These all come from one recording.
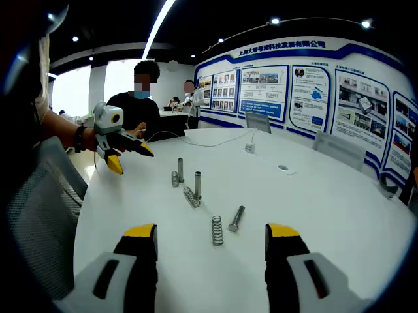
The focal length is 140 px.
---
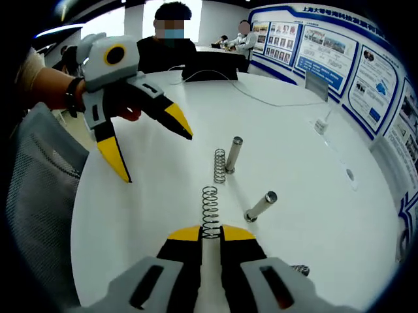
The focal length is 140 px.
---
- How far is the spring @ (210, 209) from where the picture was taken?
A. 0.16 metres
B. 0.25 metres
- A
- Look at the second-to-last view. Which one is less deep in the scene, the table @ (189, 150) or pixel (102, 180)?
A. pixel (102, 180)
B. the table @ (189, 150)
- A
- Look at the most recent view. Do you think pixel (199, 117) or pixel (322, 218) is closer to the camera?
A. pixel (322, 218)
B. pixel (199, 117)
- A
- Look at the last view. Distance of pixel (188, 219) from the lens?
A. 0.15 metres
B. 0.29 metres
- A
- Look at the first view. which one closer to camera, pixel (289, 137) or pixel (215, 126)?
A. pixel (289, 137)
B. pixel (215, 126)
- A
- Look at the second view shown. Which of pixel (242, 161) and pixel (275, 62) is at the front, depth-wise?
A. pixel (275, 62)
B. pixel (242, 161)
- B
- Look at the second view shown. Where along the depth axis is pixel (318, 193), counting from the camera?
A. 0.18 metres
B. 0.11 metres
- A
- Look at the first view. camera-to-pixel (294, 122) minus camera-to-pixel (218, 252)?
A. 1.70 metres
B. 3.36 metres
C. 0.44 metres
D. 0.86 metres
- A
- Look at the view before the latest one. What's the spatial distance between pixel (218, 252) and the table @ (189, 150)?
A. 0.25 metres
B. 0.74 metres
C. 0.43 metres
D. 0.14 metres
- C
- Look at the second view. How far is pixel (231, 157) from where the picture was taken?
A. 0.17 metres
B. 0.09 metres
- A
